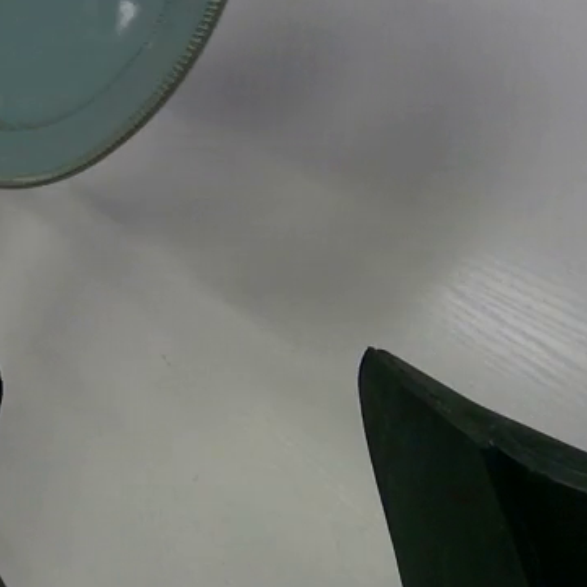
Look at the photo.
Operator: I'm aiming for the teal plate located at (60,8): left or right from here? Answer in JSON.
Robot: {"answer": "left"}
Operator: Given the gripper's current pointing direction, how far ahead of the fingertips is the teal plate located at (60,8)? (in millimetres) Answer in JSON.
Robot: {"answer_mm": 183}
